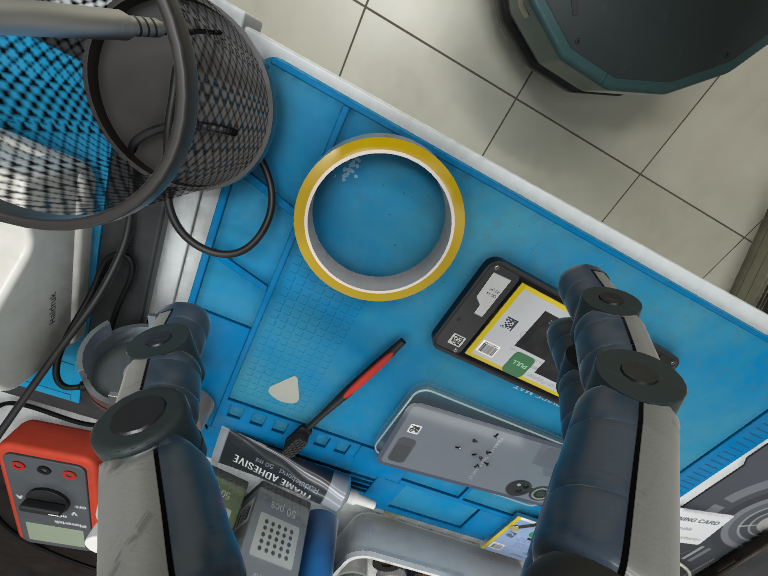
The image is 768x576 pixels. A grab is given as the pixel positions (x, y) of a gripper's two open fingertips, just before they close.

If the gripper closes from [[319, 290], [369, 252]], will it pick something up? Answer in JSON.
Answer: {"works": true}

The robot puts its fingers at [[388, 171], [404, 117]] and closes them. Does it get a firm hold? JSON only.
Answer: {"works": true}

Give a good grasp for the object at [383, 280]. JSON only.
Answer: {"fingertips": [[423, 221], [479, 223]]}

